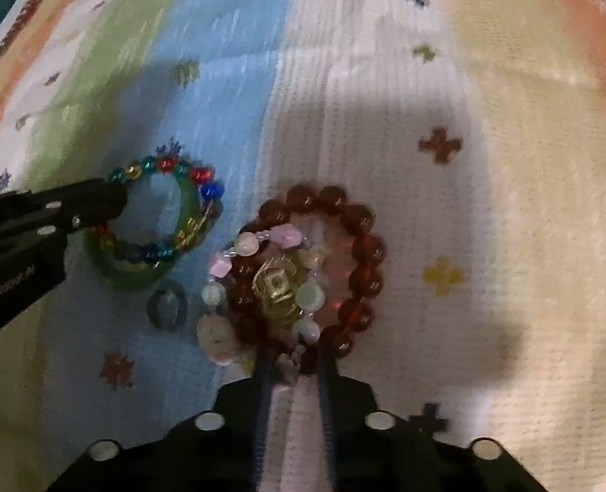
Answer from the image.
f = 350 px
Q1. Of the two, the spot at (395,171) and the spot at (91,143), which is closest to the camera?
A1. spot at (395,171)

Q2. Of the two, the spot at (84,40) and the spot at (466,226), which is closest to the camera?
A2. spot at (466,226)

Q3. what is distance of the spot at (186,408) to the camera
(Unit: m) A rough figure will do. Just the number.
A3. 0.13

Q4. Range to the spot at (177,322) in m? A rough figure will do. Just the number.
A4. 0.15

Q5. depth of the spot at (441,278)
(Unit: m) A rough figure will do. Just the number.
A5. 0.13

